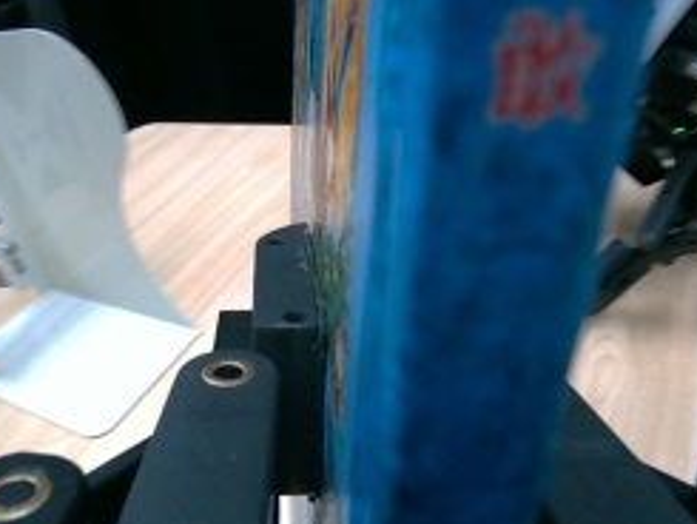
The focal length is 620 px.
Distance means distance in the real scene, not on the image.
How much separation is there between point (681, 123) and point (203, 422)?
0.300 meters

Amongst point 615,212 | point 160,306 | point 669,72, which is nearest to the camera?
point 669,72

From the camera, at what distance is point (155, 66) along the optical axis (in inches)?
47.59

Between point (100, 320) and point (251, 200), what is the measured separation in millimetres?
154

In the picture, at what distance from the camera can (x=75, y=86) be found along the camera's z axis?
27.9cm

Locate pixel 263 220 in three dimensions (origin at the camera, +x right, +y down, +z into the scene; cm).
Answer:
(-6.3, -2.9, 44.7)

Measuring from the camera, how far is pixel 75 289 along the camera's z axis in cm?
38.9

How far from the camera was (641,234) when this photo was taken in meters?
0.292

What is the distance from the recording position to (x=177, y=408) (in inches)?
2.70

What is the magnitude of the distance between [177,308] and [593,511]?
1.031 feet

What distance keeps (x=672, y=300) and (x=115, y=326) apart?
308 millimetres

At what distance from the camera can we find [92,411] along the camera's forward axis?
30.7cm

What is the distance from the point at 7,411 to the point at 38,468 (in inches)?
12.11

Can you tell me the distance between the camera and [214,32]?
3.689 ft

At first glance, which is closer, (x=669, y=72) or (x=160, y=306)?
(x=669, y=72)

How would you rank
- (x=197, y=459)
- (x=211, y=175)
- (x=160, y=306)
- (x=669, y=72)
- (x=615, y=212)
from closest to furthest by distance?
(x=197, y=459)
(x=669, y=72)
(x=160, y=306)
(x=615, y=212)
(x=211, y=175)

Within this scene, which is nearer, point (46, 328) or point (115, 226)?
point (115, 226)

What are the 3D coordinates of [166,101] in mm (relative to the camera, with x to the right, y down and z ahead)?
(-372, -326, 1244)

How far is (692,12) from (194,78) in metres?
1.049

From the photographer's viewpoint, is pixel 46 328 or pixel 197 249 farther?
pixel 197 249

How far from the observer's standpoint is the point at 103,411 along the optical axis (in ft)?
1.004

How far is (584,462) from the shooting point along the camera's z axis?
0.065m

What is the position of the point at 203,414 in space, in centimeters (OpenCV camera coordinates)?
(-1.6, 1.7, 6.8)
